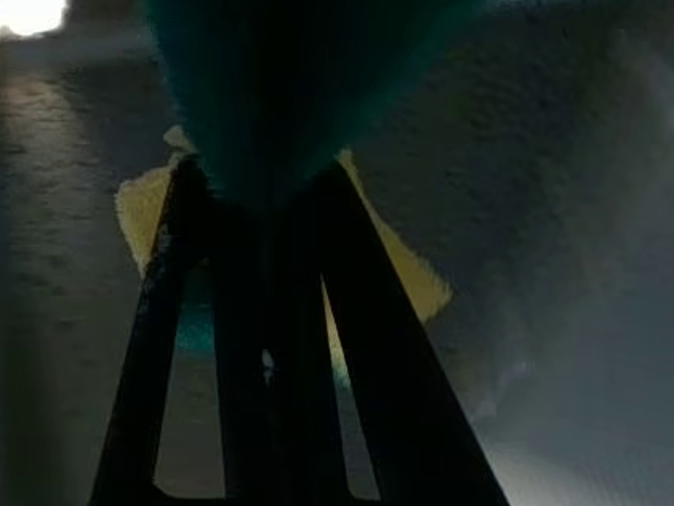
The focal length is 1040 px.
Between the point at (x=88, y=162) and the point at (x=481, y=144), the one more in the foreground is the point at (x=88, y=162).
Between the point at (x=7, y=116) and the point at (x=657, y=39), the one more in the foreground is the point at (x=7, y=116).
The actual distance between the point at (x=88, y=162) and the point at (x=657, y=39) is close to 19.4 cm.
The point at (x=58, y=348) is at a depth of 24.3 cm.
